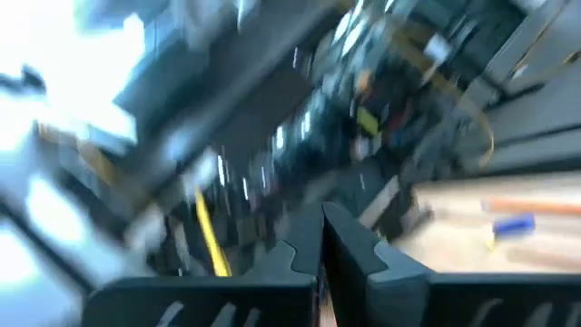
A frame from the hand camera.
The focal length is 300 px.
Depth to the spot at pixel (217, 105), please.
(1) 8.5 feet
(2) 5.9 feet
1
closer to camera: the spot at pixel (438, 124) or the spot at pixel (149, 110)?
(1) the spot at pixel (438, 124)
(2) the spot at pixel (149, 110)
2
what is distance between the spot at pixel (149, 110) and the spot at pixel (438, 124)
(1) 5.2 feet
(2) 10.8 feet
(3) 46.1 feet
(4) 22.4 feet
2
Is the spot at pixel (152, 28) at a shallower depth than the spot at pixel (462, 93)?
(1) No
(2) Yes
2
Which is at less depth: the spot at pixel (462, 96) or the spot at pixel (182, 50)?
(1) the spot at pixel (462, 96)
(2) the spot at pixel (182, 50)
2
